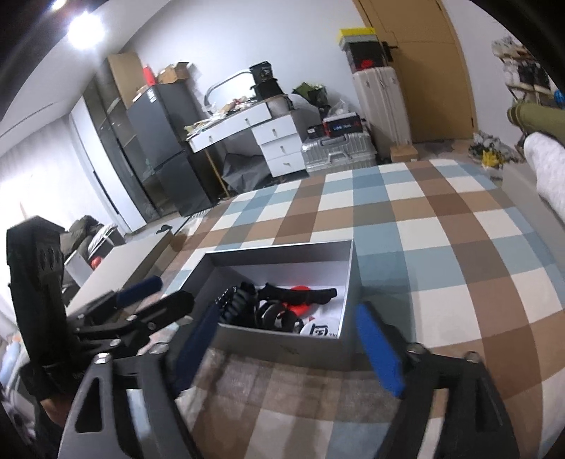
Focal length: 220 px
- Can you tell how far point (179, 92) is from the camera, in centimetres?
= 157.5
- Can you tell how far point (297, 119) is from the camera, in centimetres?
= 150.8
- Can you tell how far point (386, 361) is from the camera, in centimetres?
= 6.5
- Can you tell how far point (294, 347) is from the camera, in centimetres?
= 14.3
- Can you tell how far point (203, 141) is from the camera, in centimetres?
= 162.7
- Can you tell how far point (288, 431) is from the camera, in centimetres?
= 12.5
